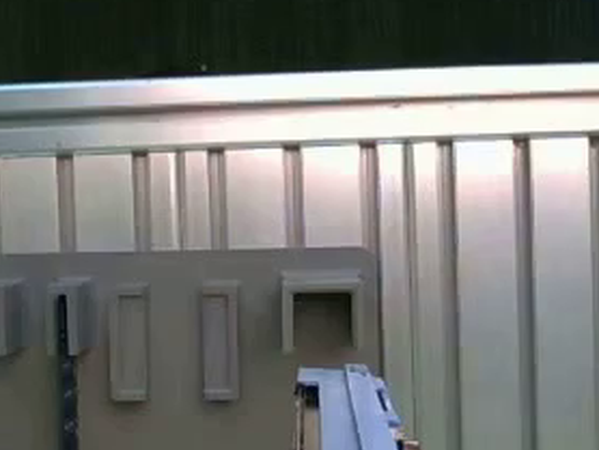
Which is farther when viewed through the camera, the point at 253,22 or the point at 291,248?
the point at 253,22

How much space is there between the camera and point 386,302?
44.6cm

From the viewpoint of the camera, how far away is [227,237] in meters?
0.446

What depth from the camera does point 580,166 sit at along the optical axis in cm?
44.4

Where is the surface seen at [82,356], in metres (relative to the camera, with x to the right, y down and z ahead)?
(-0.111, 0.067, 0.439)

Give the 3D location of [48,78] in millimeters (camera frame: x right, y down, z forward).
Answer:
(-370, -216, 1258)

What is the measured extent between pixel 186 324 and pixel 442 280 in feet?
0.441

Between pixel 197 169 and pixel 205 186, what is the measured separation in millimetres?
10

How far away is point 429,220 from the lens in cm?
44.6

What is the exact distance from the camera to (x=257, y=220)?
446 mm

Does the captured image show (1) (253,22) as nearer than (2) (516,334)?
No

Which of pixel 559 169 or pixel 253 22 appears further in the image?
pixel 253 22

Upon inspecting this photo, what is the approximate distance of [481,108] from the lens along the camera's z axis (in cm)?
44.5

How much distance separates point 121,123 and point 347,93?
11.9 centimetres

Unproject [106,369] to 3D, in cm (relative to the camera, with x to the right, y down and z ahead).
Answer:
(-9.9, 7.4, 43.9)

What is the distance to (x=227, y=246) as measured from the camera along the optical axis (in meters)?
0.445

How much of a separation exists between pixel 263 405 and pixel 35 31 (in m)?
0.972

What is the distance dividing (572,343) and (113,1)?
0.987 meters

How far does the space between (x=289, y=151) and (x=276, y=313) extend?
0.084m

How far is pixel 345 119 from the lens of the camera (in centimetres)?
44.5

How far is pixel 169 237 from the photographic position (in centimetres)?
44.6
